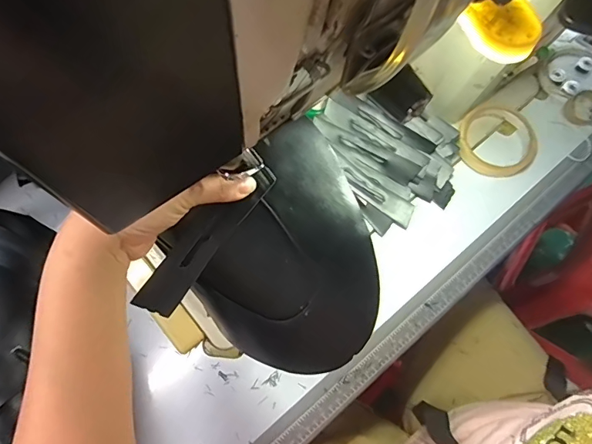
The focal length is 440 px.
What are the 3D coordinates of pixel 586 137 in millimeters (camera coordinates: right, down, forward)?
(346, -101, 514)

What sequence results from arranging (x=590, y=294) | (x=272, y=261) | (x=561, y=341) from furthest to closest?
(x=561, y=341), (x=590, y=294), (x=272, y=261)

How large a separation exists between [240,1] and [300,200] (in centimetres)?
20.3

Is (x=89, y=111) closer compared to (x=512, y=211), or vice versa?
(x=89, y=111)

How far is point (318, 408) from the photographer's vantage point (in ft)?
1.416

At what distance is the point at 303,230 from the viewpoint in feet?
1.004

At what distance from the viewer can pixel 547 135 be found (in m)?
0.523

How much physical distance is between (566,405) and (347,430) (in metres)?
0.309

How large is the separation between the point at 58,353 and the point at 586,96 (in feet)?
1.975

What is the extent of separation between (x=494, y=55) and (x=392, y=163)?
0.273m

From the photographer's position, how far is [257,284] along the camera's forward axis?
1.041 feet

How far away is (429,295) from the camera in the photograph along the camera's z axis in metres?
0.461

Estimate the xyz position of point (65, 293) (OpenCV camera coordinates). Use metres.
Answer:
(-0.127, 0.039, 0.241)

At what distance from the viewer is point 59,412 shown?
22.8 cm

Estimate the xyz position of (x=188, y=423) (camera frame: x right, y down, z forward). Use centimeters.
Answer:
(-10.4, 19.4, 42.1)

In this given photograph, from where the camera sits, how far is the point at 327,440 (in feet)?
1.758

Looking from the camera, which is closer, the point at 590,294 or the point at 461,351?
the point at 461,351

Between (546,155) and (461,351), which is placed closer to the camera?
(546,155)

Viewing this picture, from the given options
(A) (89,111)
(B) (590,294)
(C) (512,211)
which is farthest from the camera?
(B) (590,294)

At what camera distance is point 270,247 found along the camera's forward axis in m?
0.311

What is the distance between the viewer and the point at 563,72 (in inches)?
21.19

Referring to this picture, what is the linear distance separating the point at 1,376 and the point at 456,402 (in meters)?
0.498

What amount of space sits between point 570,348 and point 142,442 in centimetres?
89.3
